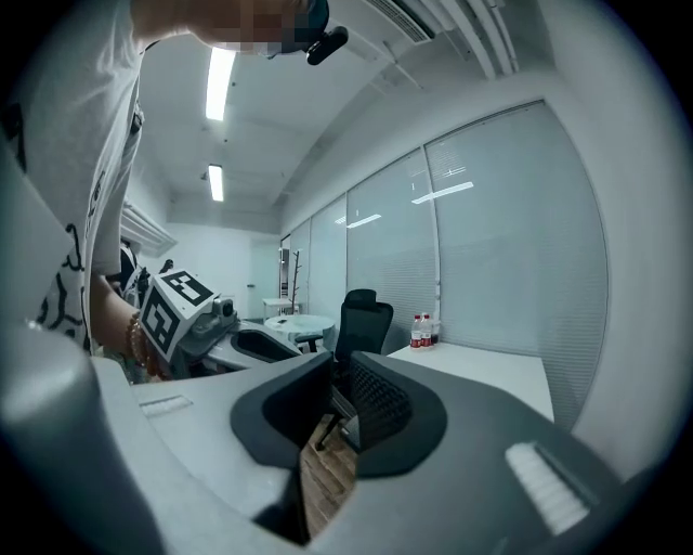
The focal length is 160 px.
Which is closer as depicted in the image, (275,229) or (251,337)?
(251,337)

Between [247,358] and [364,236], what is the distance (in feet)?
6.66

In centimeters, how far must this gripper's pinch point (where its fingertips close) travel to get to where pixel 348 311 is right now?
158.8

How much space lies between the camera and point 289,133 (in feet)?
7.21

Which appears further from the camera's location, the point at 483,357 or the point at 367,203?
the point at 367,203

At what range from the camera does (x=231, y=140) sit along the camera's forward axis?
2.05 meters

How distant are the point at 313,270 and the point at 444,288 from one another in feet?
7.78

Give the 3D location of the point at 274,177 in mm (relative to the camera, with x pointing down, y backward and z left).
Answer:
(-2371, -3393, 1752)

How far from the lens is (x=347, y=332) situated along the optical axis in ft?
5.34

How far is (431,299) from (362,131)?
254.1 cm

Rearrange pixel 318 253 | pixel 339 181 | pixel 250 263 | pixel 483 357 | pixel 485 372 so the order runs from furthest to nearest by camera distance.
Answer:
pixel 250 263
pixel 318 253
pixel 339 181
pixel 483 357
pixel 485 372

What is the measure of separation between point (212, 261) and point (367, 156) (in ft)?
15.14

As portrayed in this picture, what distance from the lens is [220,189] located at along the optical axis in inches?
104.98

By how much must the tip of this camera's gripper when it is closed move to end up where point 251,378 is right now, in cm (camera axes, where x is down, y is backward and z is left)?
(-0.7, 4.6, 3.6)

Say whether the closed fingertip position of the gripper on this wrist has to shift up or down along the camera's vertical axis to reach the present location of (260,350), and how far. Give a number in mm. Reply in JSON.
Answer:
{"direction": "down", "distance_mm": 47}

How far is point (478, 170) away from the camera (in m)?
0.96

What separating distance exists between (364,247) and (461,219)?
46.09 inches

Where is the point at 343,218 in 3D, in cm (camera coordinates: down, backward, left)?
(-87.0, -239.2, 5.8)

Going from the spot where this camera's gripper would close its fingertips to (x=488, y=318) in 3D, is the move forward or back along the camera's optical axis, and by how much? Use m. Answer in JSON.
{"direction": "forward", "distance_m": 0.840}

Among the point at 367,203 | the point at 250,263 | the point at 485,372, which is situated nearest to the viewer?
the point at 485,372

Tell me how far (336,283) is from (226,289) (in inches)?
144.61

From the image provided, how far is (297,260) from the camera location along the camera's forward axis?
10.887 feet

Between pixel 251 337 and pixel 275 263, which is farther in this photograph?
pixel 275 263

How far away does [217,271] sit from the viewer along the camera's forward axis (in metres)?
3.90

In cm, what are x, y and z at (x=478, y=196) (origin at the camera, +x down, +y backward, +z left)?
(-61.4, -99.7, -100.9)

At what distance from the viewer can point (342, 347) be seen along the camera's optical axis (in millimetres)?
1625

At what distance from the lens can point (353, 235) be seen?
222.8cm
